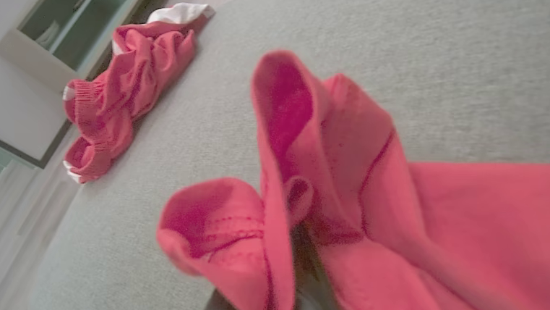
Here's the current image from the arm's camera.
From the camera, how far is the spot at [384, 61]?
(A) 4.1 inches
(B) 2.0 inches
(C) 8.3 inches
C

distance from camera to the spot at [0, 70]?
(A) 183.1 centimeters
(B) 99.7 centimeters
A

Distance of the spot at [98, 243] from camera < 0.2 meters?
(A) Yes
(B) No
B

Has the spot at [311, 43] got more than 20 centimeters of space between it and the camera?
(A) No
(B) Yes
B

